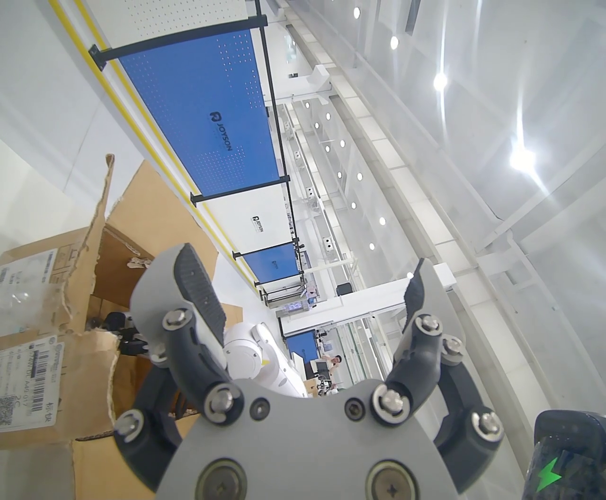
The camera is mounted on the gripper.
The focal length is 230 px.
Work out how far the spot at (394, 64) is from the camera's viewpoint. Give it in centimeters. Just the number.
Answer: 546.3
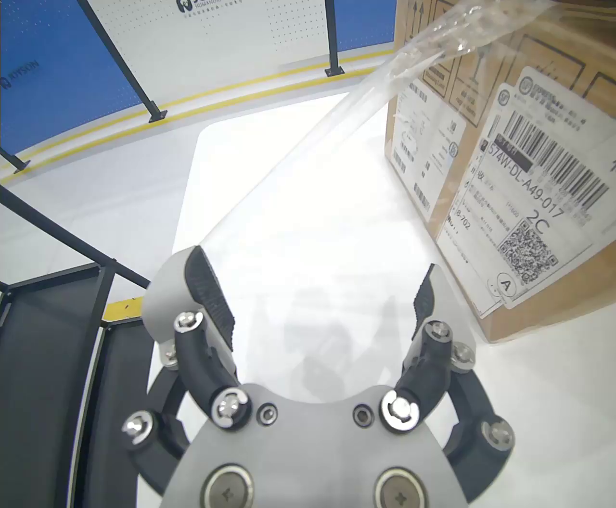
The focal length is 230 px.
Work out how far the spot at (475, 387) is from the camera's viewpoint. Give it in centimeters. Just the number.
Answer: 7.4
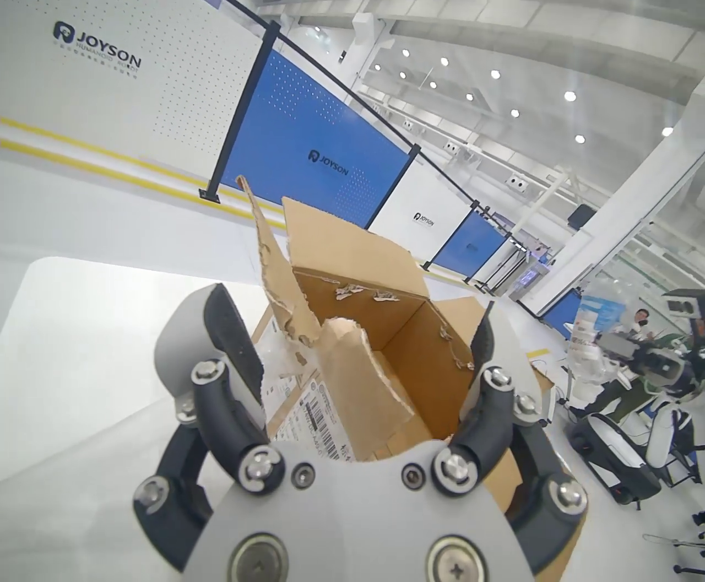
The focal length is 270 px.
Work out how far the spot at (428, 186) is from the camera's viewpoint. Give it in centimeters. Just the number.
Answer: 270.3
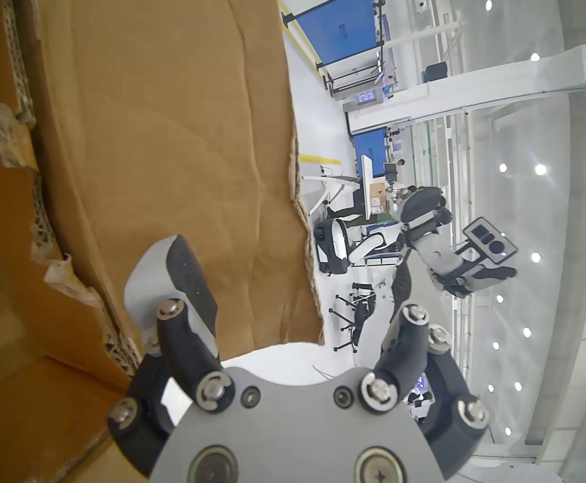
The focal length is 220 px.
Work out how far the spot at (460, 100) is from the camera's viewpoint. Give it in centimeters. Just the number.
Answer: 368.9
